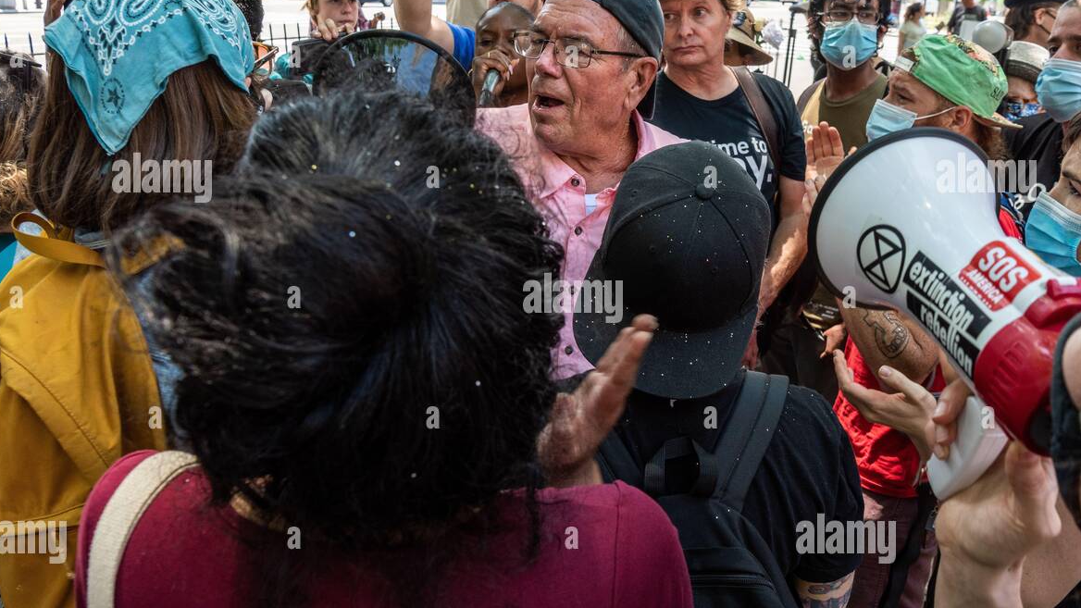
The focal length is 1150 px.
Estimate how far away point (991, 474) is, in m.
0.898
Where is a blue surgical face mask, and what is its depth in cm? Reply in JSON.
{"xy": [1058, 234], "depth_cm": 142.9}
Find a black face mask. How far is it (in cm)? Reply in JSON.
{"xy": [1069, 438], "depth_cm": 73.3}
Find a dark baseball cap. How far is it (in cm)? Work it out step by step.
Position in the image: (681, 266)
Edge pixels: (664, 396), (696, 142)
Apparent size = √((696 - 664)² + (396 - 142)²) = 256 px
True size ≈ 22.8 cm
Depth = focal length × true size / apparent size = 1150 × 22.8 / 256 = 102.4 cm
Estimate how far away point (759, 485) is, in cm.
99.6
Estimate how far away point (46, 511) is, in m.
1.000
